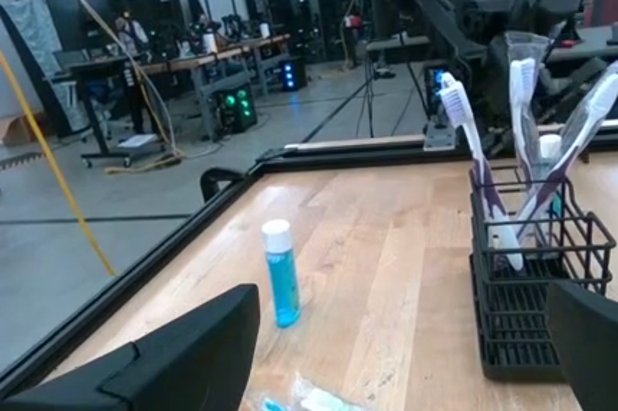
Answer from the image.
Is the white cap at (278, 239) positioned less than 13 cm from the arm's fingertips?
[a] Yes
[b] No
b
what sideways move puts the gripper in line with the white toothbrush at (604, 97)?
[a] right: 16.3 cm
[b] left: 16.3 cm
a
How far must the jaws travel forward to reach the level of the white toothbrush at (604, 97)?
[a] 51.4 cm
[b] 110.4 cm
[c] 23.9 cm
c
